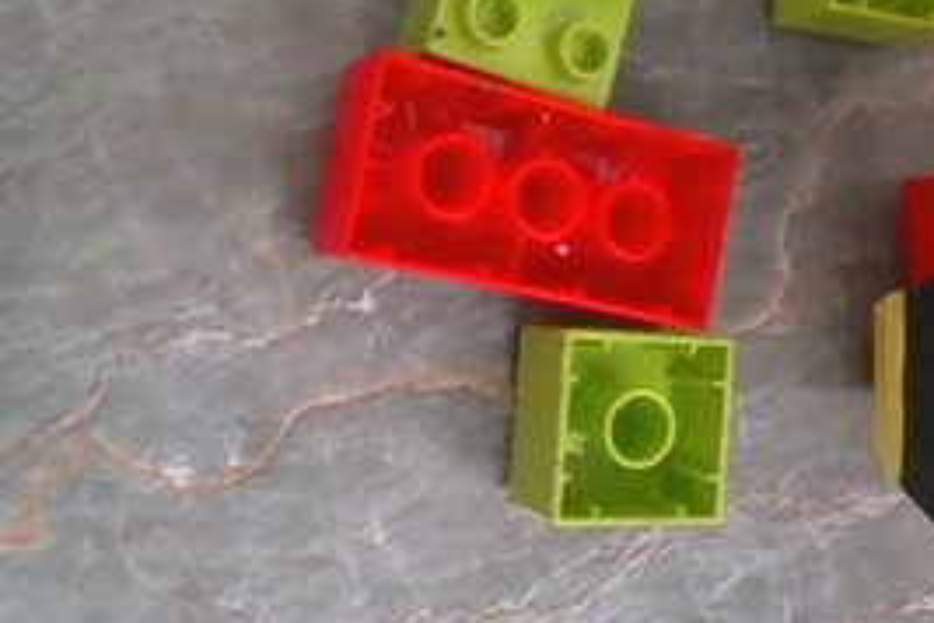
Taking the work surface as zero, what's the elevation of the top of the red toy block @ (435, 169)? about 0.9 inches
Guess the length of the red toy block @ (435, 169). about 2.6 inches
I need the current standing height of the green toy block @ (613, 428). about 0.9 inches
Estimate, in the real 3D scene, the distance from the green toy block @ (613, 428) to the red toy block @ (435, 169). about 2.1 inches
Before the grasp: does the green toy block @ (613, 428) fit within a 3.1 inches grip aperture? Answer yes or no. yes
